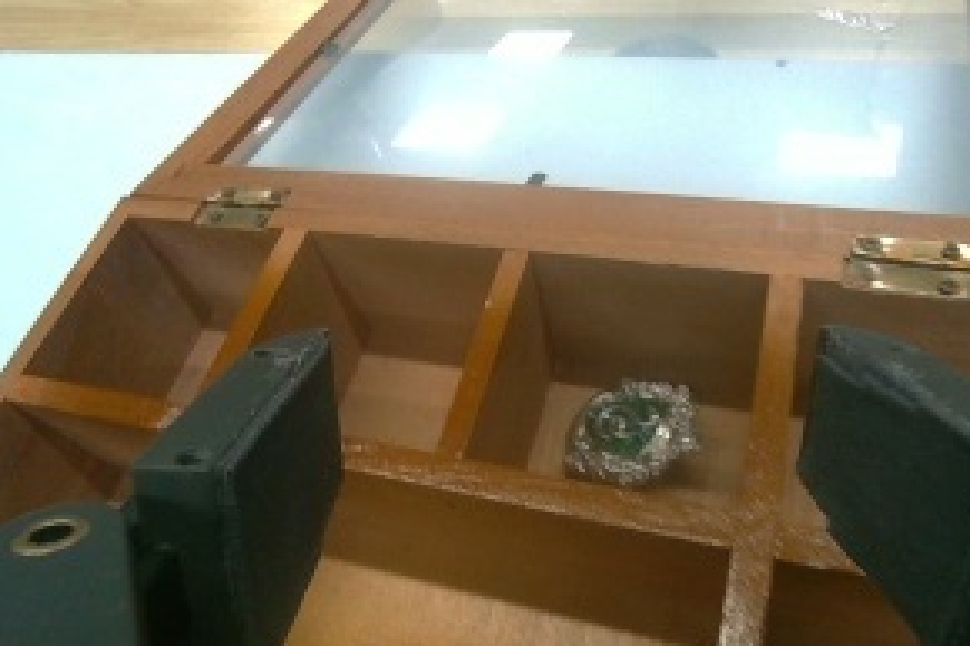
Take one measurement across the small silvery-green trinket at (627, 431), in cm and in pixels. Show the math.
Actual size: about 3.1 cm
Endpoints: (573, 431), (694, 431)
Size in the image = 694 - 573 = 121 px
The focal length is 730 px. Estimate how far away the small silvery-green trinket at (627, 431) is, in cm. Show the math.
Distance from the camera = focal length * actual size / size in the image = 730 * 3.1 / 121 = 18.7 cm
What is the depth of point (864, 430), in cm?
8.9
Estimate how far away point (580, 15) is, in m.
0.299
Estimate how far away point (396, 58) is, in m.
0.306
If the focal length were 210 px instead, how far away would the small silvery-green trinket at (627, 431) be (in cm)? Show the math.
Distance from the camera = focal length * actual size / size in the image = 210 * 3.1 / 121 = 5.4 cm
